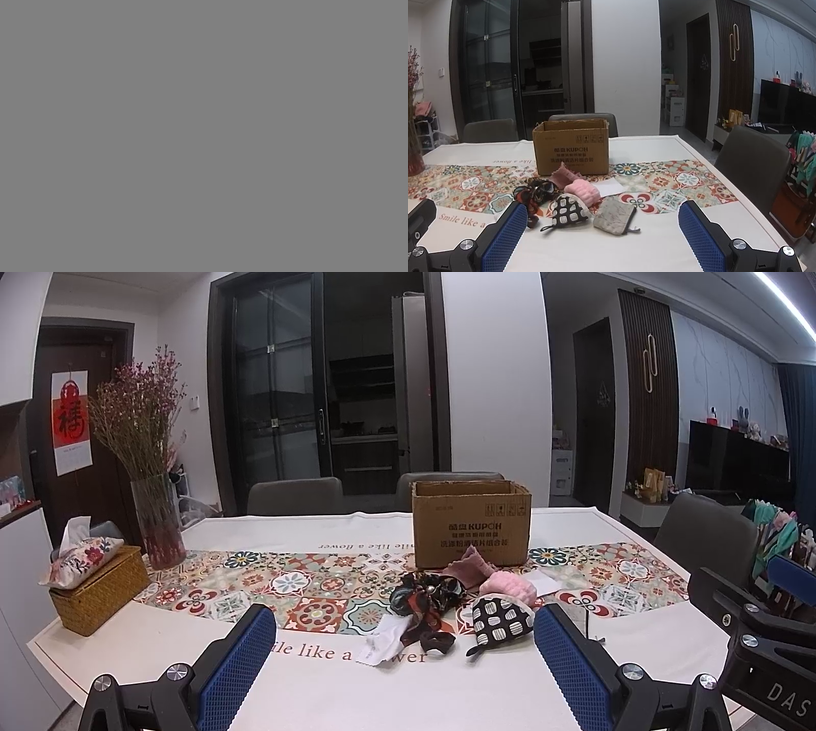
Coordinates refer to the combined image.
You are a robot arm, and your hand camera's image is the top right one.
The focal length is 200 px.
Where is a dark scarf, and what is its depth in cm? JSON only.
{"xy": [535, 193], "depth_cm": 47.6}
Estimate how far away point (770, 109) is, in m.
2.22
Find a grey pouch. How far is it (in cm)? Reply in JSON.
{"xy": [614, 216], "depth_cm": 42.0}
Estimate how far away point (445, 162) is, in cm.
72.6
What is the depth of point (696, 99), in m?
3.19
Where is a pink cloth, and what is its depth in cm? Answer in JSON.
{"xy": [583, 191], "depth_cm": 46.3}
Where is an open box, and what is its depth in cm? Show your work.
Location: (571, 148)
Opposite edges: (534, 148), (608, 146)
Size in pixels = sqrt((608 - 534)^2 + (148 - 146)^2) = 74 px
Real size ≈ 22.7 cm
Distance from the camera = focal length * real size / size in pixels = 200 * 22.7 / 74 = 61.4 cm
